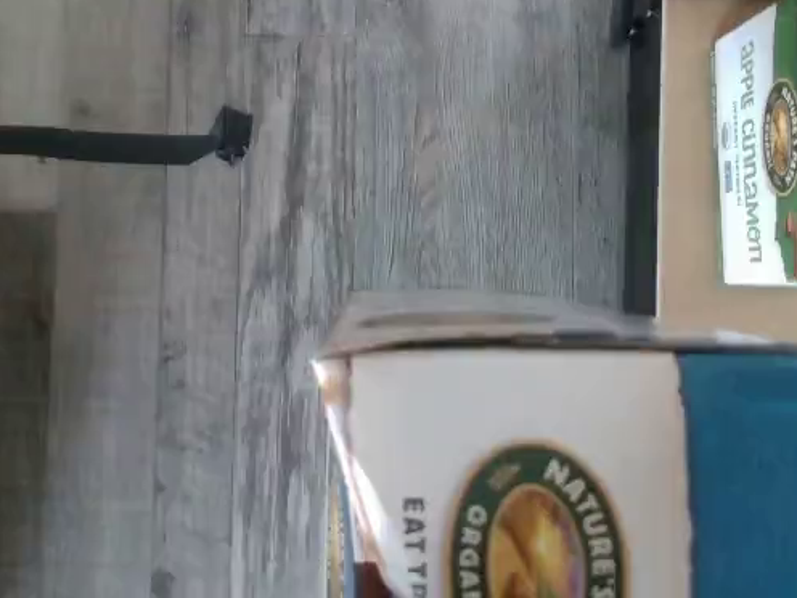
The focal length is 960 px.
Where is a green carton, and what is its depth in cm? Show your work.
Location: (780, 147)
Edge pixels: (779, 4), (779, 283)
Span in the image = 283 - 4 = 279 px
Actual span ≈ 12.1 cm
Depth = focal length * actual span / span in the image = 960 * 12.1 / 279 = 41.6 cm
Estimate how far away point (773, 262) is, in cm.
43.1
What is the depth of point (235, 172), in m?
0.593
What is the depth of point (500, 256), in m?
0.582
